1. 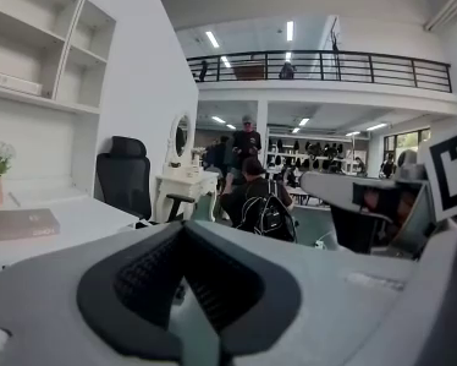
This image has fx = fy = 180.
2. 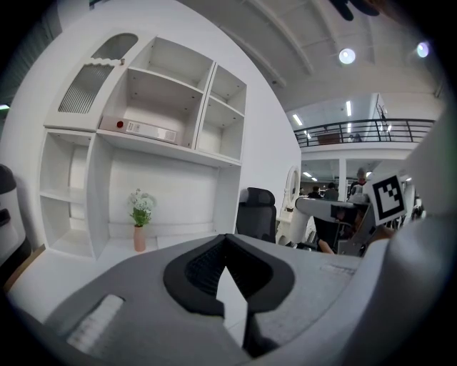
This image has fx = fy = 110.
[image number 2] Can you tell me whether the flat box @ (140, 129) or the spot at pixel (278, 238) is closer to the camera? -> Closer: the flat box @ (140, 129)
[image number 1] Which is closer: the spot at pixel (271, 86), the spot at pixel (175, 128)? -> The spot at pixel (175, 128).
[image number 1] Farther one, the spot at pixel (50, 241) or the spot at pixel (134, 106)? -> It would be the spot at pixel (134, 106).
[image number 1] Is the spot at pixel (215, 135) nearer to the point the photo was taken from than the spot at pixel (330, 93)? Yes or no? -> No
